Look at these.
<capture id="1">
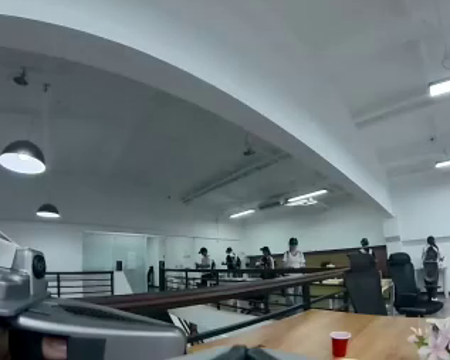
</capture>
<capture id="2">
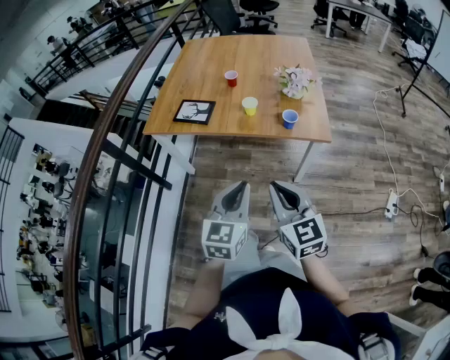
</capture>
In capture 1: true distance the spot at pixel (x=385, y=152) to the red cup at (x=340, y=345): 5.17 m.
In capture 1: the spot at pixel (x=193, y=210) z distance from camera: 6.80 m.
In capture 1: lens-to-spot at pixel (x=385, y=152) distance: 4.31 m.
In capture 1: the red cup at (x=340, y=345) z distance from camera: 0.52 m.
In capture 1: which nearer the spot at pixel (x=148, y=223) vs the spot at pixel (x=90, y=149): The spot at pixel (x=90, y=149).
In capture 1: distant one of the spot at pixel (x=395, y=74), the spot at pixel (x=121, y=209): The spot at pixel (x=121, y=209).
